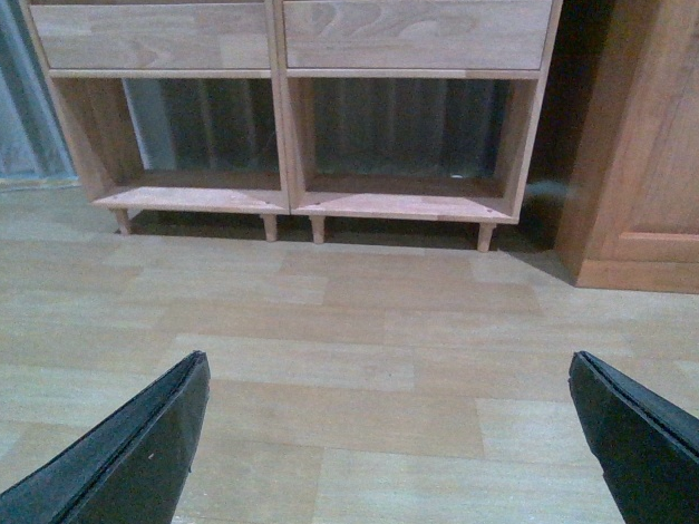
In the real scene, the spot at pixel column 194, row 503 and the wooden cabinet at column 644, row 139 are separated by 1020 mm, point to point.
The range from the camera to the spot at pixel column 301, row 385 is 793 mm.
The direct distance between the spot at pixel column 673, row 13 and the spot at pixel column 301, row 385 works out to 919 mm.
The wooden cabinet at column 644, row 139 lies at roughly 873 mm from the camera.
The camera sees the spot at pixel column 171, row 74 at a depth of 1037 mm.
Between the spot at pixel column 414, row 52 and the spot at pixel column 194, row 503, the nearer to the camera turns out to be the spot at pixel column 194, row 503.
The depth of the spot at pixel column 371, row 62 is 981 mm.
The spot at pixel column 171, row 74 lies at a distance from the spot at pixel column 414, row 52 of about 562 mm.
